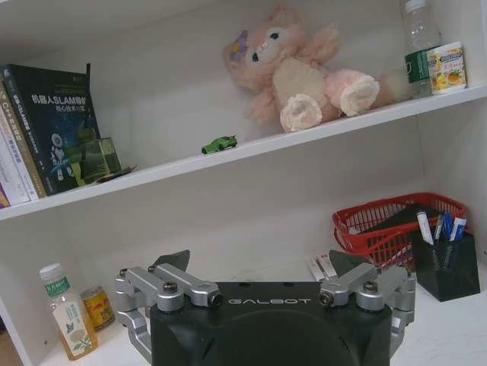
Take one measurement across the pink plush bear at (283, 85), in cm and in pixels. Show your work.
True size ≈ 22.2 cm
Opposite edges: (247, 111), (339, 46)
Size in pixels = sqrt((339 - 247)^2 + (111 - 46)^2) = 113 px
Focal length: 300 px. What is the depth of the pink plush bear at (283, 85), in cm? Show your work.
Depth = focal length * true size / size in pixels = 300 * 22.2 / 113 = 58.9 cm
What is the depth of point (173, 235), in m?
0.81
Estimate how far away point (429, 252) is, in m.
0.53
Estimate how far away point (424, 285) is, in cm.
56.3
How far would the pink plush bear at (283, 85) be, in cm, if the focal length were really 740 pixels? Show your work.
Depth = focal length * true size / size in pixels = 740 * 22.2 / 113 = 145.4 cm
